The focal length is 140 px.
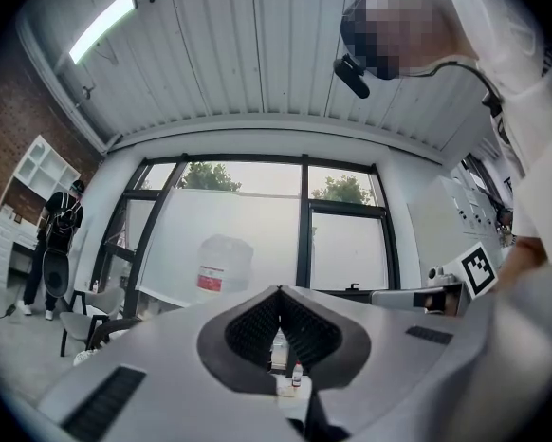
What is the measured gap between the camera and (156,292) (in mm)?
1105

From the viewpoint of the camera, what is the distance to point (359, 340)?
0.050 metres

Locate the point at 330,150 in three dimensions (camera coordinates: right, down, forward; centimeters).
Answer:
(64.2, -83.1, 152.1)

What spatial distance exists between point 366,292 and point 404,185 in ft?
3.582

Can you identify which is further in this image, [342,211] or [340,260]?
[342,211]

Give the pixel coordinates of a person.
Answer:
(53, 204)

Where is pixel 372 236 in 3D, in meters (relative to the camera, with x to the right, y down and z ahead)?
(0.946, 0.158, 1.253)

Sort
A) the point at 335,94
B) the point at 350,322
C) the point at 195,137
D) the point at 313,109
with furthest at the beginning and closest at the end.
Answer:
the point at 195,137, the point at 313,109, the point at 335,94, the point at 350,322

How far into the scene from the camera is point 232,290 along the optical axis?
1.918 ft

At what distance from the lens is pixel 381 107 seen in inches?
43.99

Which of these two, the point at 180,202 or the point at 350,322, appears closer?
the point at 350,322

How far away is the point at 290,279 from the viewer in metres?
1.158

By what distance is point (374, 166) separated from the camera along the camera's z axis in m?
1.546

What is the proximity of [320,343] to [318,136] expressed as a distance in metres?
1.734

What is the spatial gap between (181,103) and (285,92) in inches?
50.73

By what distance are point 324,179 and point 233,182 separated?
1062 millimetres

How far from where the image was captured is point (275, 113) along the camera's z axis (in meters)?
1.413

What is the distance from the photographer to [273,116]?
1.388 metres

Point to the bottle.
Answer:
(297, 376)
